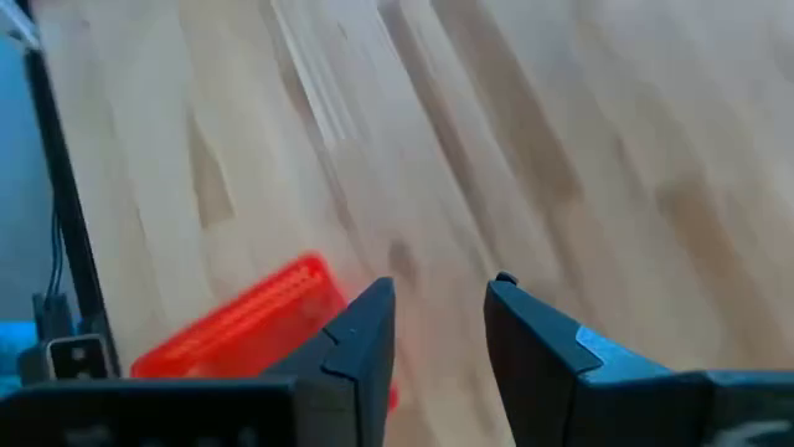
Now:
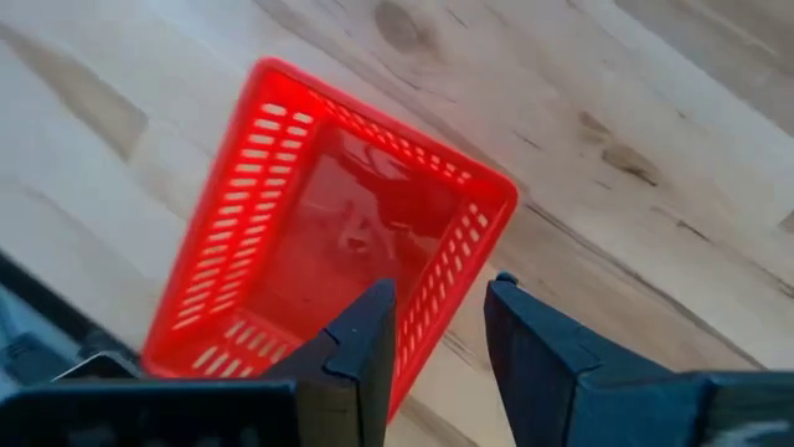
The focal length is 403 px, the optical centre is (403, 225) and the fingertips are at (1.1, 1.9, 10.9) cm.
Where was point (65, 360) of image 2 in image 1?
[71, 326]
